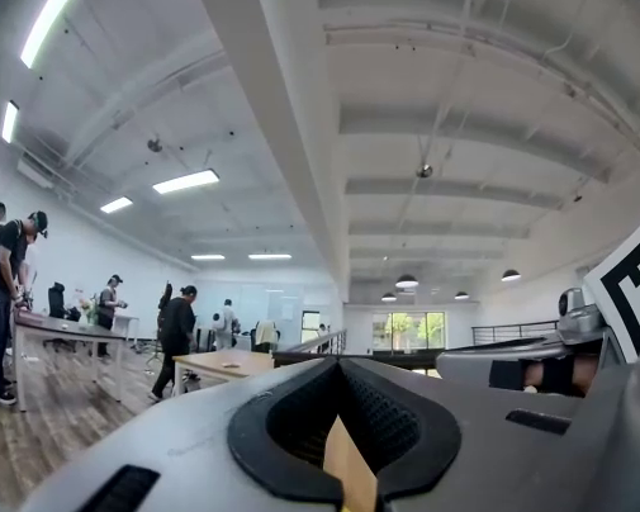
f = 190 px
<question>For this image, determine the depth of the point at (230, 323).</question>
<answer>Around 3699mm.</answer>
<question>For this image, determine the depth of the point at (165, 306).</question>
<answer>Around 2980mm.</answer>
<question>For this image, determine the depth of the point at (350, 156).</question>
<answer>Around 2798mm.</answer>
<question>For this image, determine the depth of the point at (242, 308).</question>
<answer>Around 5159mm.</answer>
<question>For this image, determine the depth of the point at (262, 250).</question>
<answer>Around 5721mm.</answer>
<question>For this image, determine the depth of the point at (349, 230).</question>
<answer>Around 4600mm.</answer>
